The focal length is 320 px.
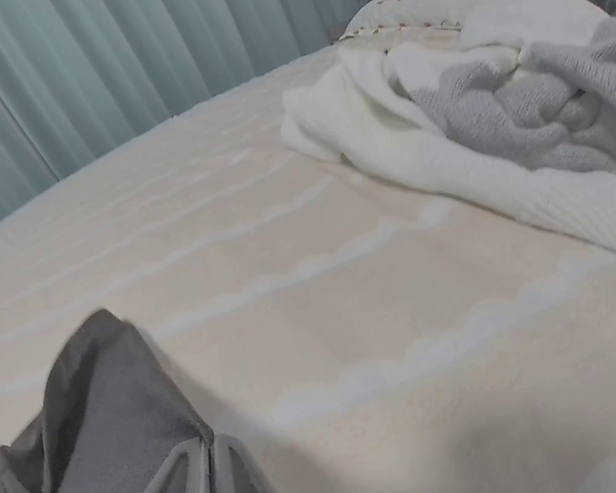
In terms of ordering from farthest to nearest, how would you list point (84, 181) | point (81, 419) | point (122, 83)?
point (122, 83), point (84, 181), point (81, 419)

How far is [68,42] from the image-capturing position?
91.0 centimetres

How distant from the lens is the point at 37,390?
15.0 cm

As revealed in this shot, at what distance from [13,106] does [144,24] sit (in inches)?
26.48

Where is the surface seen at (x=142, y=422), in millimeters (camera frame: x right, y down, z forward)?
(-67, 76, 110)

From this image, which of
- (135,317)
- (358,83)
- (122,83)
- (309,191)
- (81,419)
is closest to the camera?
(81,419)

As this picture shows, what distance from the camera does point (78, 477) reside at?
0.303ft

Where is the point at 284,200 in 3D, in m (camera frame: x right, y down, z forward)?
(-0.017, -0.036, 0.252)

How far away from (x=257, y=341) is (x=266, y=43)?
55.10 inches

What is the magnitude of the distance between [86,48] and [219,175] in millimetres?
1199

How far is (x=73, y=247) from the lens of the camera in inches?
13.20

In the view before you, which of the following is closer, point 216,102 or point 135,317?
point 135,317

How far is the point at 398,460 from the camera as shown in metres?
0.097

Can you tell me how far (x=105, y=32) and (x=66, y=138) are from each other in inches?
19.04

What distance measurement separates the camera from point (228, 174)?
33.5 centimetres

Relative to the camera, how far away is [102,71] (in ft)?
3.351

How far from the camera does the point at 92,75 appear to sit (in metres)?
1.013

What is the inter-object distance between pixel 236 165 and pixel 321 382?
0.919ft

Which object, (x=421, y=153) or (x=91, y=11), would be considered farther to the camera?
(x=91, y=11)

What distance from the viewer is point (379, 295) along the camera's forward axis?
15.6 centimetres

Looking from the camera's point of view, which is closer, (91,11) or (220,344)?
(220,344)

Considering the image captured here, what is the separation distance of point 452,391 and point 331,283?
0.079 m

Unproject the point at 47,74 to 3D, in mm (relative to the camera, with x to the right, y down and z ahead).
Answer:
(-994, -757, 930)
